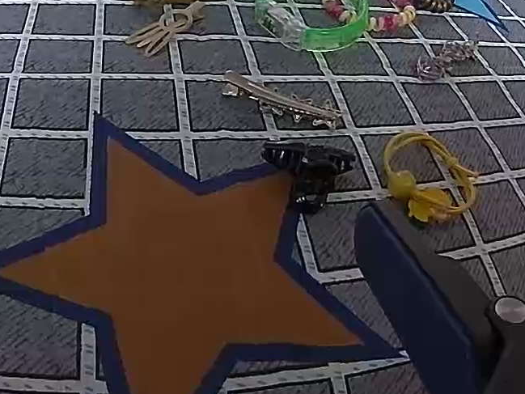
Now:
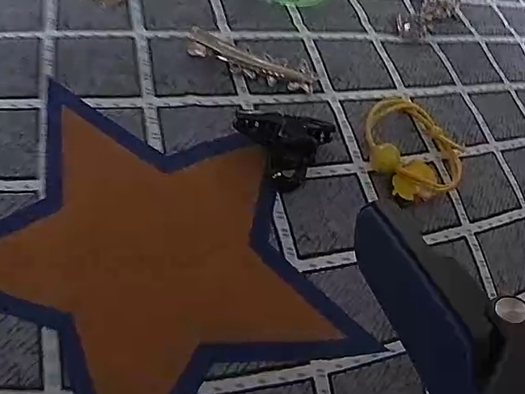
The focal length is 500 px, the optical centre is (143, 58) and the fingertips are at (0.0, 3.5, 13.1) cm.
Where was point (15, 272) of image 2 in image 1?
[60, 276]
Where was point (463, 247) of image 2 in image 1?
[477, 264]
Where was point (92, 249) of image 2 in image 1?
[131, 259]
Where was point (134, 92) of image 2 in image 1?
[173, 127]
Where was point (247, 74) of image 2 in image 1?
[275, 111]
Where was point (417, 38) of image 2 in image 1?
[436, 79]
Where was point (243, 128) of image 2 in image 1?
[271, 158]
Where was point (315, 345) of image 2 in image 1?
[334, 349]
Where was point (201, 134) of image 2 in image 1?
[232, 163]
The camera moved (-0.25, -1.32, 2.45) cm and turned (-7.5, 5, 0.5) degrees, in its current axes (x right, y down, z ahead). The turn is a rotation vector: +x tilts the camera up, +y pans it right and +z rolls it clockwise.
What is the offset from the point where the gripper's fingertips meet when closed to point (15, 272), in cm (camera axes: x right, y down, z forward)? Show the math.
In image 1: (60, 276)
Lens distortion: large, but it has little effect on this depth
Without the rotation = (60, 276) rotated by (7.5, -5, -0.5) degrees = (21, 206)
Disparity in y = 206 - 272 = -66 px
Pixels from centre = 206 - 58 = 148 px
Depth = (focal length × move down - pixels from centre × move ahead) / disparity = (500 × (-1.32) - 148 × 2.45) / (-66) = (-660 - 362.6) / (-66) = -1022.6 / (-66) = 15.5 cm
Right of the camera ≈ -4.3 cm
Down from the camera ≈ 7.3 cm
Offset = (right, down, depth) - fingertips = (-4.3, 7.3, 15.5) - (0.0, 3.5, 13.1) = (-4.3, 3.8, 2.4) cm
If I closed now, would that point be between the fingertips? no
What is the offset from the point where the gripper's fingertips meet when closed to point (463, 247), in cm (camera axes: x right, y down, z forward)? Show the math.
In image 1: (477, 264)
Lens distortion: too large to triangulate
Estimated depth ≈ 16.7 cm
Right of the camera ≈ 13.4 cm
Down from the camera ≈ 7.9 cm
Offset = (right, down, depth) - fingertips = (13.4, 7.9, 16.7) - (0.0, 3.5, 13.1) = (13.4, 4.4, 3.6) cm
If I closed now, would that point be between the fingertips? no
